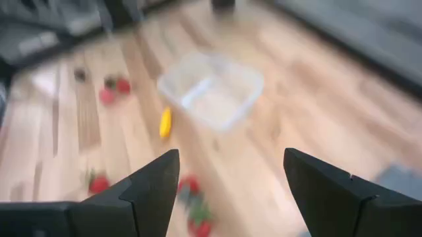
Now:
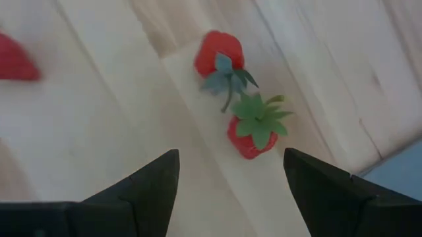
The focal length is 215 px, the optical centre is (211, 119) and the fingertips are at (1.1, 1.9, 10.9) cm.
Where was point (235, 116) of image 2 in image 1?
[192, 218]
